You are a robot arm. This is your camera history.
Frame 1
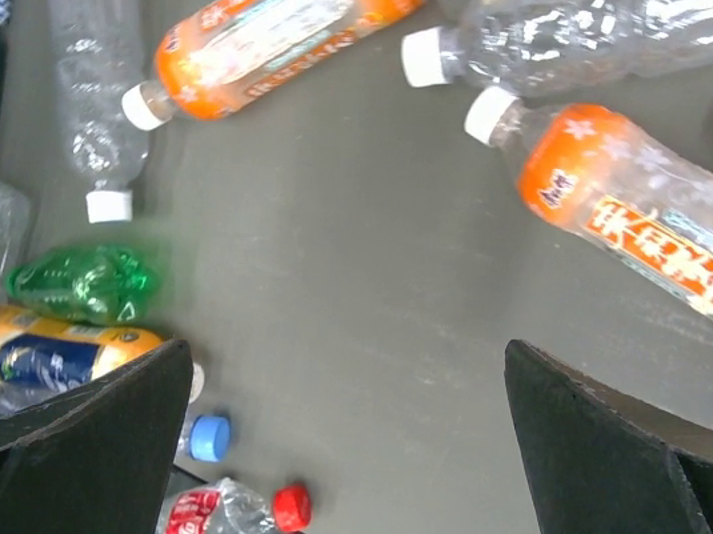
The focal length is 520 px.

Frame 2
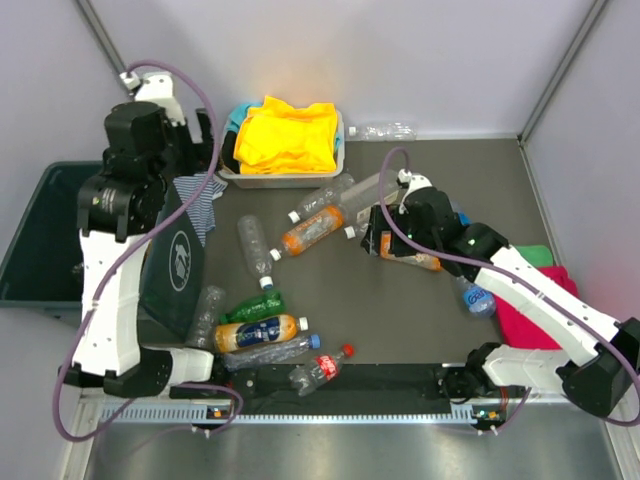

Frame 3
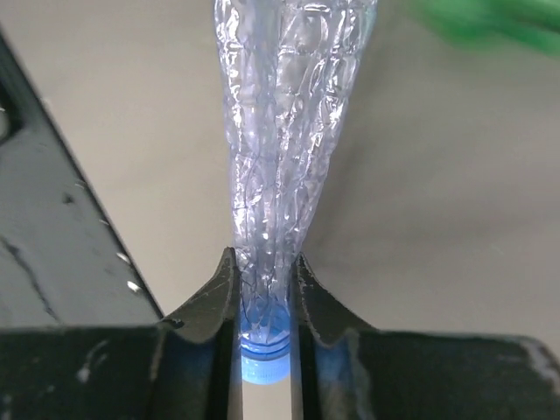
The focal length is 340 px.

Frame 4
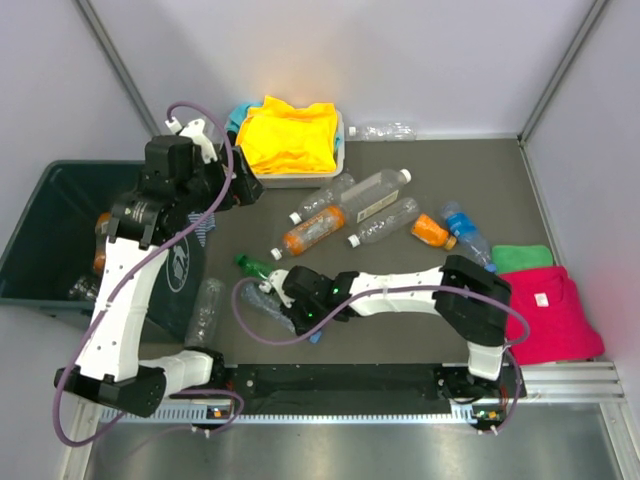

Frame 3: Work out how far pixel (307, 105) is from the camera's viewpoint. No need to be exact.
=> 112 millimetres
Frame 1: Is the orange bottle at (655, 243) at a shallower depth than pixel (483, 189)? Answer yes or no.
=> yes
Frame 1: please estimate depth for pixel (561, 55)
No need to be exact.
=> 267 millimetres
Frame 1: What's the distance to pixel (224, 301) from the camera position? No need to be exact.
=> 400 millimetres
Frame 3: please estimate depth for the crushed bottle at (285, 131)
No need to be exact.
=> 112 millimetres
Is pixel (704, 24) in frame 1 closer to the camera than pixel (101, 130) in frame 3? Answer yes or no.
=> no
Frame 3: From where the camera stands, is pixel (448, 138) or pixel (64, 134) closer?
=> pixel (448, 138)
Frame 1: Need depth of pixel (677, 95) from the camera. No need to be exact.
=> 286 millimetres
